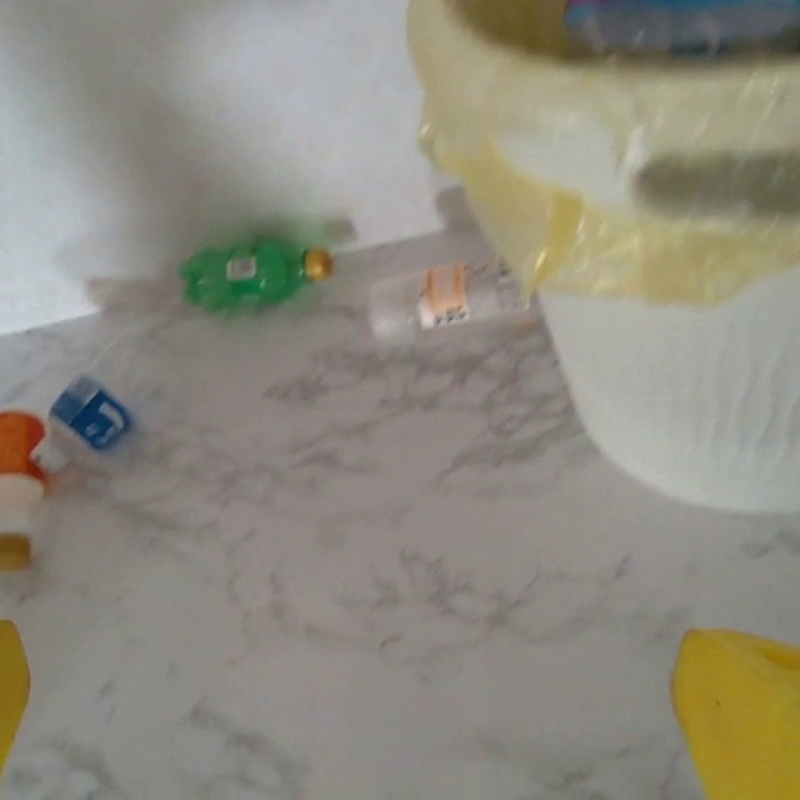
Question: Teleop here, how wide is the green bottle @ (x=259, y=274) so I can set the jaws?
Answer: That'd be about 59 mm.

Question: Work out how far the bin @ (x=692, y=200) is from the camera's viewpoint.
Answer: Its depth is about 203 mm.

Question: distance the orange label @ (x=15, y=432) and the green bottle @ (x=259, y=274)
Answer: 278 mm

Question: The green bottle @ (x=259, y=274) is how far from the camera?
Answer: I'd say 624 mm.

